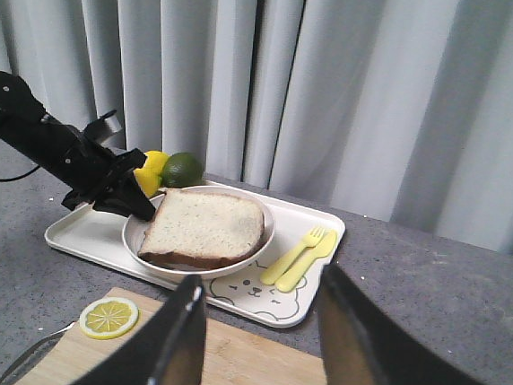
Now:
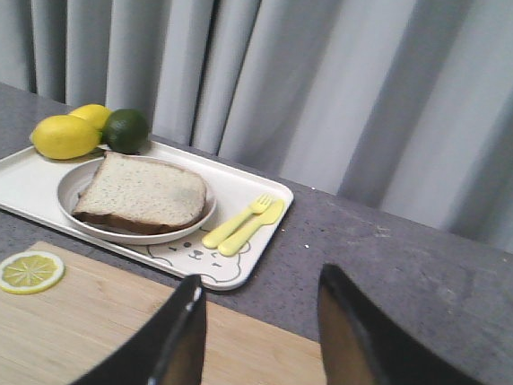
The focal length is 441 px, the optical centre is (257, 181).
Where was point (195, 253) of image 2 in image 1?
[255, 290]
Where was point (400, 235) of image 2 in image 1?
[458, 261]
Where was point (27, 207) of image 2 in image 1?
[100, 254]
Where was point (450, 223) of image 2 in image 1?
[510, 244]
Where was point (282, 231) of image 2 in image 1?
[337, 263]
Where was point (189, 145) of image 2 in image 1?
[241, 181]
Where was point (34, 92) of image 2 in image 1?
hidden
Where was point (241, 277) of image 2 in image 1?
[300, 314]
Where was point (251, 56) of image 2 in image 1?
[295, 94]
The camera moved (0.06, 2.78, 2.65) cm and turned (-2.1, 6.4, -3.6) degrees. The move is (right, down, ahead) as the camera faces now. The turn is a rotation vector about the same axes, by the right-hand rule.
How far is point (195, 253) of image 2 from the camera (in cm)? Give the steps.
Same point in image 1: (255, 290)
Lens distortion: small
With the camera's turn undone = (255, 290) rotated by (2.1, -6.4, 3.6) degrees = (199, 272)
Parallax in y = 272 - 253 = 19 px
Pixels from centre = 272 - 181 = 91 px
Depth = (focal length × move down - pixels from centre × move ahead) / parallax = (441 × 2.78 - 91 × 2.65) / 19 = (1225.98 - 241.15) / 19 = 984.83 / 19 = 51.8 cm
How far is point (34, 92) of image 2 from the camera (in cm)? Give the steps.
Same point in image 1: hidden, so can't triangulate
Estimated depth ≈ 86.8 cm
